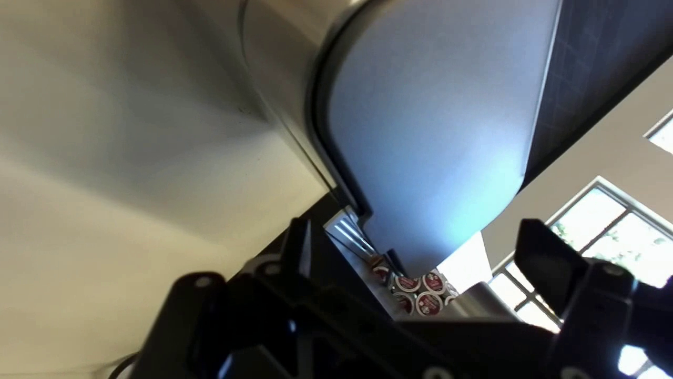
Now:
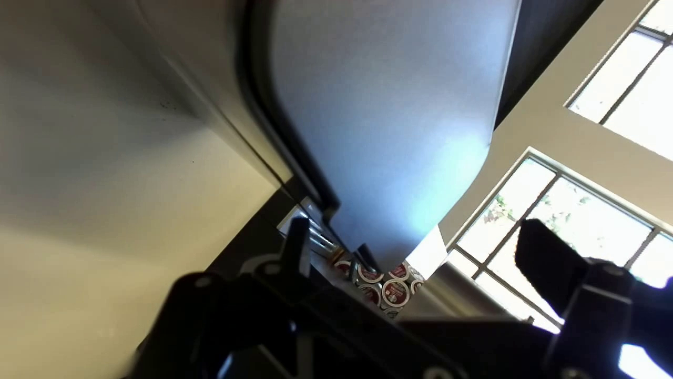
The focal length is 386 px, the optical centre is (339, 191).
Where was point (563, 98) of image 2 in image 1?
[643, 129]
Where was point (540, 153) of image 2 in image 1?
[610, 184]
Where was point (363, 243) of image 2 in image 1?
[391, 248]
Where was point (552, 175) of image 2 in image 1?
[621, 209]
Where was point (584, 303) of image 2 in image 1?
on the gripper
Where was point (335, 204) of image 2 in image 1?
[369, 212]
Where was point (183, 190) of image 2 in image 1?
[246, 183]
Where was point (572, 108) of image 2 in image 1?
[653, 139]
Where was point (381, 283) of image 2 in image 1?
[417, 293]
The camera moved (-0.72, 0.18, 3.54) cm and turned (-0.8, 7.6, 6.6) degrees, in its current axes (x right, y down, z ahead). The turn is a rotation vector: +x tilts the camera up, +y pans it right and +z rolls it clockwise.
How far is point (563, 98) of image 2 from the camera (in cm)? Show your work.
In image 1: (643, 129)
Lens distortion: small
With the camera's turn undone = (643, 129) rotated by (0.8, -7.6, -6.6) degrees = (560, 100)
Parallax in x = 560 - 563 = -3 px, too small to triangulate
Estimated depth ≈ 394.8 cm
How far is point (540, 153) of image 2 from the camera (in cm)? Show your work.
In image 1: (610, 184)
Lens distortion: small
With the camera's turn undone = (610, 184) rotated by (0.8, -7.6, -6.6) degrees = (537, 153)
Parallax in x = 537 - 540 = -3 px, too small to triangulate
Estimated depth ≈ 391.7 cm
